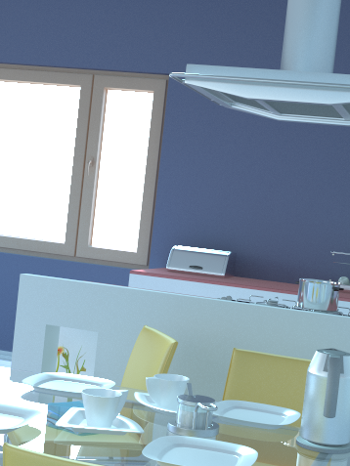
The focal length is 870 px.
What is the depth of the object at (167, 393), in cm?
223.2
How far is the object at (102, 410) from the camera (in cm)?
196.2
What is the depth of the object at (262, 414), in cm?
222.5
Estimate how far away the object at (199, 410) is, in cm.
204.2
